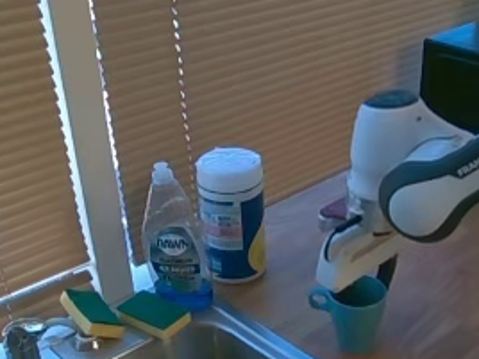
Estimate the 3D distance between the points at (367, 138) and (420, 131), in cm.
6.6
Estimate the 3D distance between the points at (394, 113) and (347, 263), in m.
0.210
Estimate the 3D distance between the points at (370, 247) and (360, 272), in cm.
3.8
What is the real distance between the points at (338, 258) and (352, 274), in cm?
5.2
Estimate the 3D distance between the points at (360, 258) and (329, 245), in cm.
6.4
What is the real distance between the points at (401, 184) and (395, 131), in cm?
10.0
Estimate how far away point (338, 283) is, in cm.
96.3
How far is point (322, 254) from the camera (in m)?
0.958
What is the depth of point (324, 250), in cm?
95.4
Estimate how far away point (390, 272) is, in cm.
108.0
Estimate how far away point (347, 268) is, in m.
0.966
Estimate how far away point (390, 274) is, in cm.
108.2
